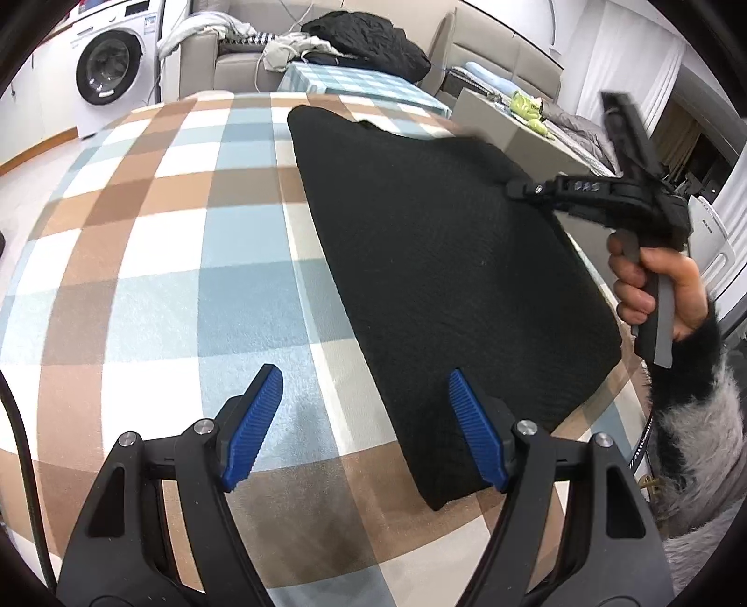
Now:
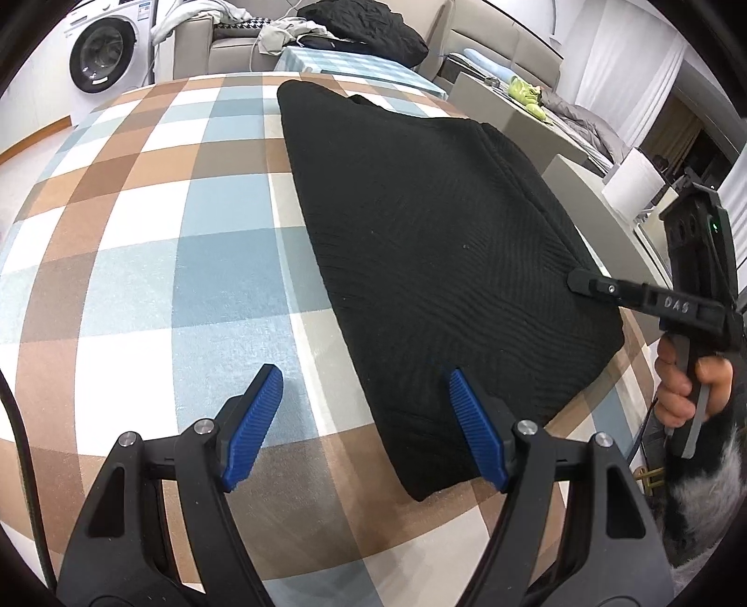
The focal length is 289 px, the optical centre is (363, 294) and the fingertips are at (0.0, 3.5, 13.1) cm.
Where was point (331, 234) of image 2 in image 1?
[349, 261]
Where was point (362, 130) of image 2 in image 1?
[371, 155]
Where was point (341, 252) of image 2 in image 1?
[359, 277]
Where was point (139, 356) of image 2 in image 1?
[167, 383]
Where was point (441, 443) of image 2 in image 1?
[454, 453]
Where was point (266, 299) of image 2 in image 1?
[287, 330]
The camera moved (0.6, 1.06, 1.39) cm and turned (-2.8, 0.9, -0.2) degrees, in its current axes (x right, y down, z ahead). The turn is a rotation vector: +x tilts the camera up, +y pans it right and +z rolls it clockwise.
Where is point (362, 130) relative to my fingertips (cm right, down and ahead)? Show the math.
In image 1: (371, 155)
Lens distortion: too large to triangulate
Depth ≈ 27.4 cm
Right of the camera ≈ -0.1 cm
Down from the camera ≈ -17.6 cm
Offset = (right, down, depth) − fingertips = (-0.1, -17.6, 27.4) − (0.0, 3.5, 13.1) = (-0.1, -21.1, 14.3) cm
If I closed now, would that point be between the fingertips? no
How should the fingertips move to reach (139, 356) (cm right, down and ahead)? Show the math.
In image 1: (167, 383)
Lens distortion: too large to triangulate
Depth ≈ 12.0 cm
Right of the camera ≈ -12.2 cm
Down from the camera ≈ 3.3 cm
Offset = (right, down, depth) − fingertips = (-12.2, 3.3, 12.0) − (0.0, 3.5, 13.1) = (-12.2, -0.2, -1.1) cm
If I closed now, would that point be between the fingertips? no
